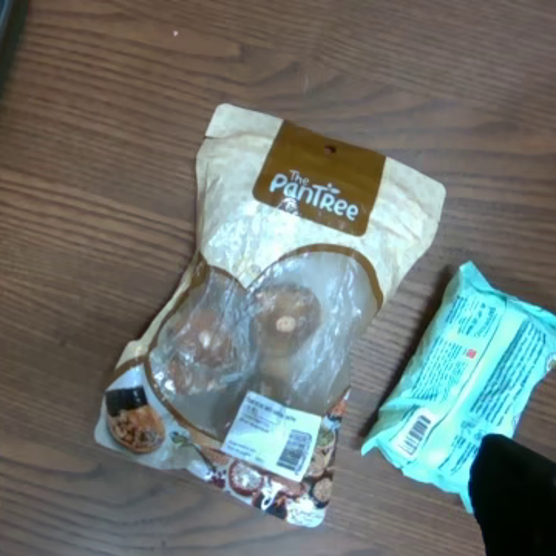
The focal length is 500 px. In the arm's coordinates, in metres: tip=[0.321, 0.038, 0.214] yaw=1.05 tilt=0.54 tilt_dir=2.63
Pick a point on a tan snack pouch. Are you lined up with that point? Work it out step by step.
Tan snack pouch: at (227, 393)
Where the gripper would land: (225, 366)
Offset right in the image ≈ 0.001 m
Offset up in the image ≈ -0.016 m
Image right, in the arm's axes = (cos(yaw), sin(yaw)) = (cos(1.05), sin(1.05)) = (0.498, 0.867)
Image up, in the arm's axes = (-sin(yaw), cos(yaw)) = (-0.867, 0.498)
Move = offset right * image right + offset up * image up = 0.001 * (0.498, 0.867) + (-0.016) * (-0.867, 0.498) = (0.014, -0.007) m
Target = tip + move = (0.321, 0.038) + (0.014, -0.007) = (0.335, 0.031) m
Length of the move = sqrt(0.014^2 + (-0.007)^2) = 0.016 m
Lined up (within 0.02 m)? 0.016 < 0.02, so yes
